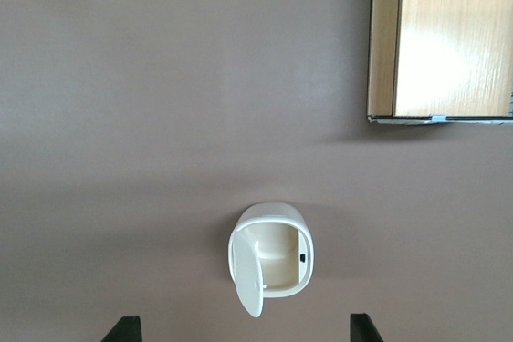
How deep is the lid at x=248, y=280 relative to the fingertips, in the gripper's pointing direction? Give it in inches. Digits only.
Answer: 14.8
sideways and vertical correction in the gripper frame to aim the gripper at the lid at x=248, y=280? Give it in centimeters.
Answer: 2.7 left, then 13.5 down
